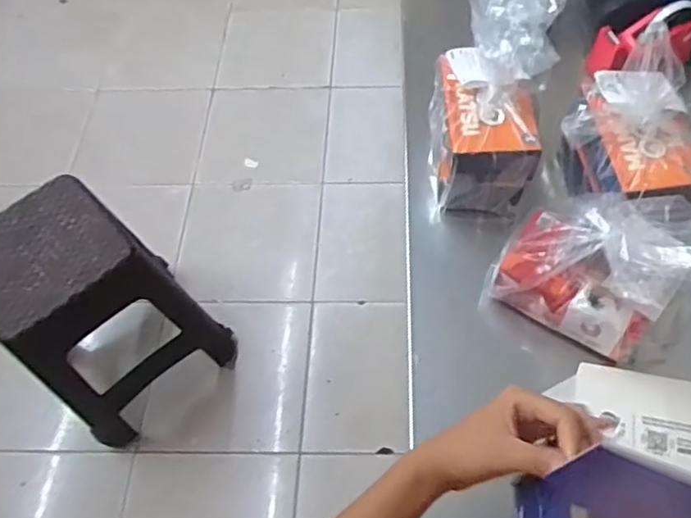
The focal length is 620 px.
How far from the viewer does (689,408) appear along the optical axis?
0.685 metres

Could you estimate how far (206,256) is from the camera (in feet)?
5.843

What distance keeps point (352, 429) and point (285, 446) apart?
0.576 ft

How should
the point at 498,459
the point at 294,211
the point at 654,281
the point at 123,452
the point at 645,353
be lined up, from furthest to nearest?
the point at 294,211 → the point at 123,452 → the point at 645,353 → the point at 654,281 → the point at 498,459

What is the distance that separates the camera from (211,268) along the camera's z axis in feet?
5.826

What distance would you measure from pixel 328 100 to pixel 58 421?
3.903 feet

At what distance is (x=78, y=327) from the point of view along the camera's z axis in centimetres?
122.7

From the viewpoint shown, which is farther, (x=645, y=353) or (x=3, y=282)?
(x=3, y=282)

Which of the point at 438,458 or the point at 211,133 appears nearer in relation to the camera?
the point at 438,458

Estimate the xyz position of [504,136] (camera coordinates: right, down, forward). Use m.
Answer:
(0.195, -0.150, 0.738)

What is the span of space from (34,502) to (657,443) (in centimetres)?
145.3

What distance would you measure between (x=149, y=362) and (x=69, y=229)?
39.5 centimetres

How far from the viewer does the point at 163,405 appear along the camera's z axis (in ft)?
5.013

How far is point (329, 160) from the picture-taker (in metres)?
1.862

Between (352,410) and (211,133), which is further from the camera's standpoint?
(211,133)

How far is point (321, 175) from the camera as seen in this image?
72.41 inches

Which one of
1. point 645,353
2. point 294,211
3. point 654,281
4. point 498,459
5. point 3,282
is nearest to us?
point 498,459

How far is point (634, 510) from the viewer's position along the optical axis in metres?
0.367

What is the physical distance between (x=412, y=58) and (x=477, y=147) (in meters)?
0.285

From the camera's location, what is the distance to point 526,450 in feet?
1.359

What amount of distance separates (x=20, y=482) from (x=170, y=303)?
0.623 meters

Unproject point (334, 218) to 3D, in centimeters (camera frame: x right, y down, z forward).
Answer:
(-3.0, -11.9, 179.4)

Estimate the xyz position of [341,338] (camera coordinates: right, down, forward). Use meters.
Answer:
(-0.008, 0.205, 1.592)
